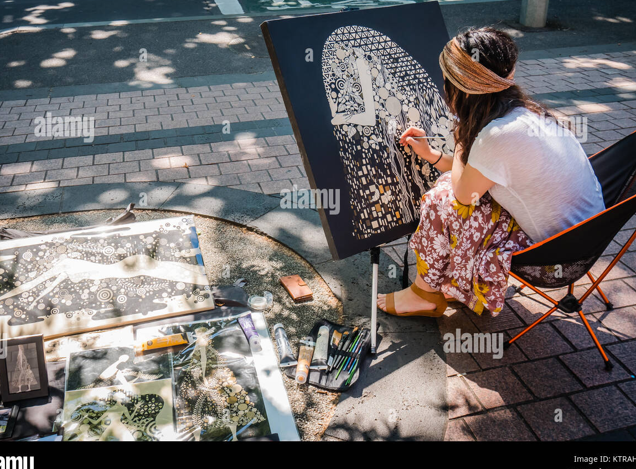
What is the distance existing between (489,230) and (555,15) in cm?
791

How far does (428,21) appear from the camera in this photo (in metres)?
3.02

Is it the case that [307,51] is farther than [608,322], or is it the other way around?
[608,322]

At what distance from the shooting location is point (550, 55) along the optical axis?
744cm

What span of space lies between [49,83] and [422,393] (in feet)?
18.9

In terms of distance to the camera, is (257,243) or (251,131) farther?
(251,131)

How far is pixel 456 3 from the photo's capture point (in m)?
9.82

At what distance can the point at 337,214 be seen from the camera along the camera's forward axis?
8.73ft

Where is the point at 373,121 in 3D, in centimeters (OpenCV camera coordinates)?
(28, -56, 277)

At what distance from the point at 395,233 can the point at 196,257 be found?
45.7 inches

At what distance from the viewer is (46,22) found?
8579 millimetres

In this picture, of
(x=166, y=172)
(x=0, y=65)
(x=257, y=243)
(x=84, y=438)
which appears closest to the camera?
(x=84, y=438)

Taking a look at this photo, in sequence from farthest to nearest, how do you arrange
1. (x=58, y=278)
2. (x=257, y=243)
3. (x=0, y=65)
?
1. (x=0, y=65)
2. (x=257, y=243)
3. (x=58, y=278)

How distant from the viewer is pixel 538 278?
106 inches

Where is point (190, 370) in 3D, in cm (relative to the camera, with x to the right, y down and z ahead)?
(-60, 64, 267)

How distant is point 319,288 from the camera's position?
335 centimetres

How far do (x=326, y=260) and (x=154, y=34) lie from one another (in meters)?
6.04

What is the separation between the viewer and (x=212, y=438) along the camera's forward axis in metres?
2.35

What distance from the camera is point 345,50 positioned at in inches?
106

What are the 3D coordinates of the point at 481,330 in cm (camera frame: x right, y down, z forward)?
(87, 51, 303)

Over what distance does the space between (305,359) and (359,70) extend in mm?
1448

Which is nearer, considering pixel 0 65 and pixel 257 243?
pixel 257 243

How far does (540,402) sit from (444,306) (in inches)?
27.7
